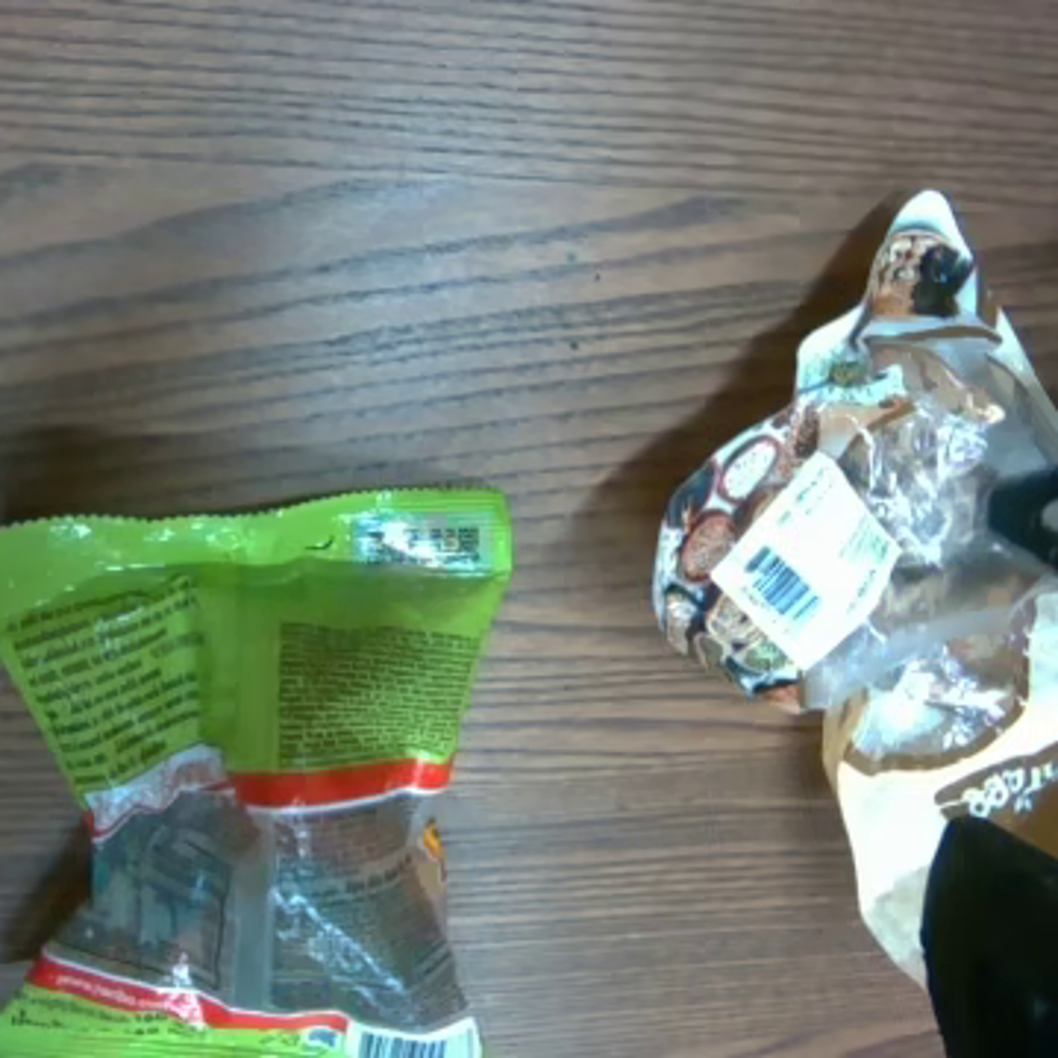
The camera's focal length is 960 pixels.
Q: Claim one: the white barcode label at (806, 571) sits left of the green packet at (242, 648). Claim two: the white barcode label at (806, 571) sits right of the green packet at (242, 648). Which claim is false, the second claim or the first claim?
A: the first claim
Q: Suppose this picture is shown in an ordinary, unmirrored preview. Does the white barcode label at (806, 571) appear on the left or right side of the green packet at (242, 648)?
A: right
